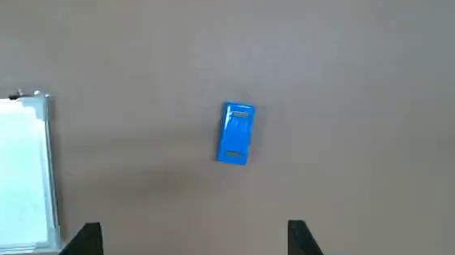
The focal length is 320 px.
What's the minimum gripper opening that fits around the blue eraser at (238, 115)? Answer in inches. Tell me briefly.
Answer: In reality, the blue eraser at (238, 115) is 2.0 in wide.
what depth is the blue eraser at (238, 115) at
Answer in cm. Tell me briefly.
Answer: Looking through the camera, the blue eraser at (238, 115) is about 55.8 cm away.
